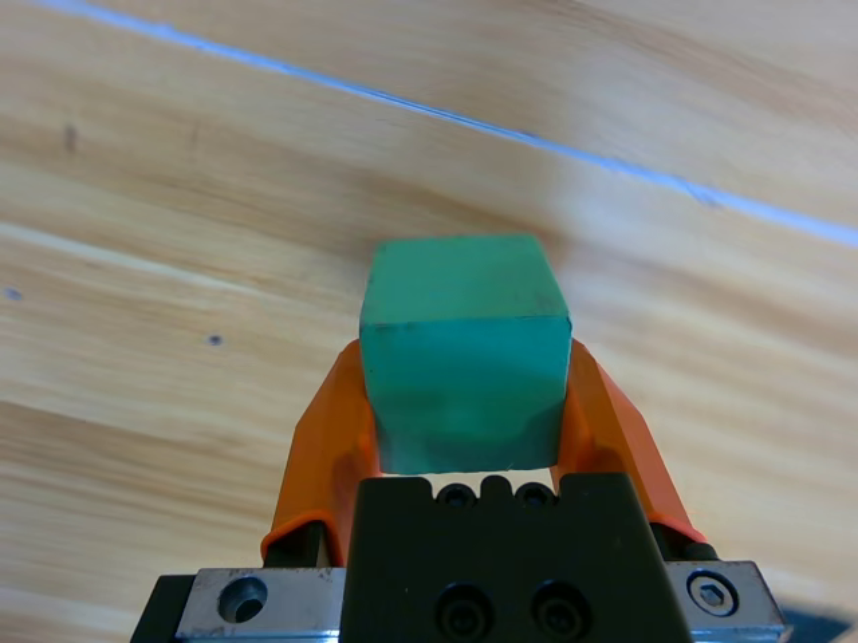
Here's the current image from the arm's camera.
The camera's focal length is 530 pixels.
- Give your best guess for how wide the teal-green cube at column 465, row 327 is.
- approx. 4.1 cm
- How far does the camera sit from the teal-green cube at column 465, row 327?
- approx. 10.3 cm
